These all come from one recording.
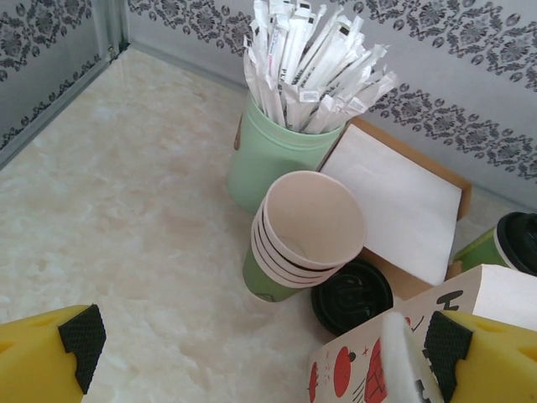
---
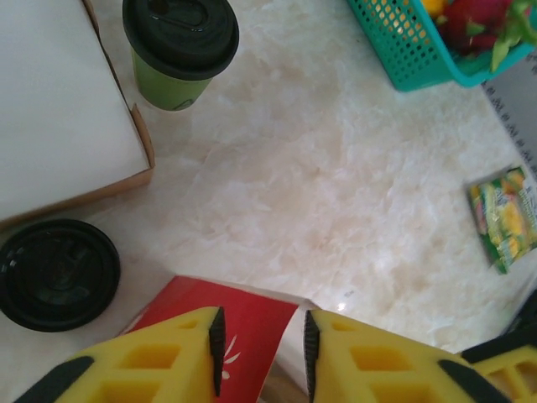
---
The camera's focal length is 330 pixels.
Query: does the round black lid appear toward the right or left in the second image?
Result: left
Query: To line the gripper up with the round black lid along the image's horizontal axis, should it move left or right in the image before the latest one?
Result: right
